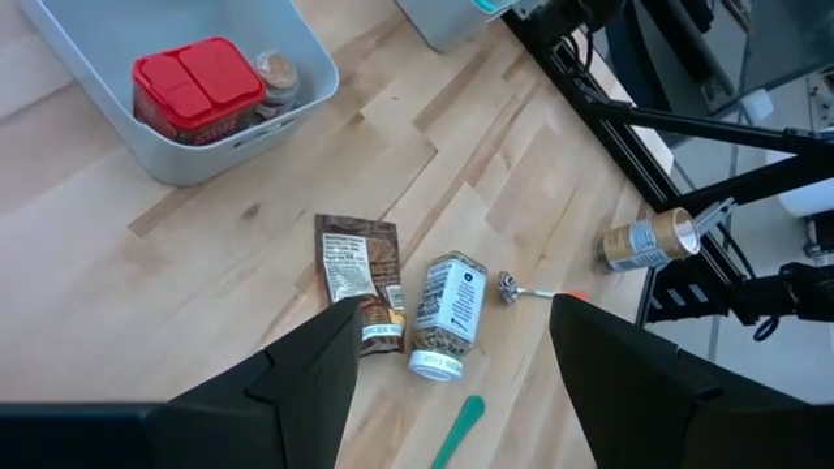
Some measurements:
Q: If someone looks at this photo as it is, which side, left or right, should they search for the red-lidded container at (198,85)?
A. right
B. left
A: B
Q: A graduated filter darkens the photo progressively toward its top edge. Which of the brown packet at (357,246) or the jar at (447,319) gets darkened more?
A. the brown packet
B. the jar
A: A
